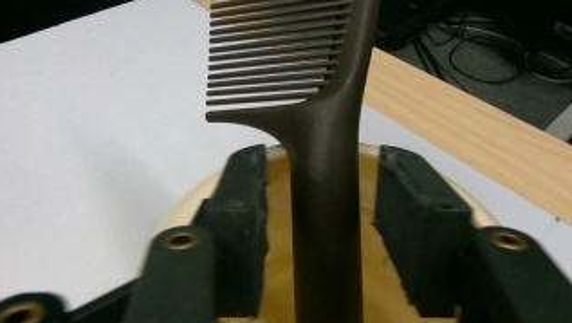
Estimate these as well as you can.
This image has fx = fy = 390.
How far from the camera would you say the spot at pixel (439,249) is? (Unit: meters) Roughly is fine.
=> 0.07 meters
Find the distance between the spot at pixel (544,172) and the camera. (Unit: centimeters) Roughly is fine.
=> 27 centimeters
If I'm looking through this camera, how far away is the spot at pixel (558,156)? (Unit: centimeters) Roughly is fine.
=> 28 centimeters
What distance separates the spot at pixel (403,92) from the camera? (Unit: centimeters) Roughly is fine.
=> 32 centimeters
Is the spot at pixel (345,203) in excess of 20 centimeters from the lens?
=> No
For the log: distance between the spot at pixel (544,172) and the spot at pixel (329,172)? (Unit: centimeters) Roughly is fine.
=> 24 centimeters
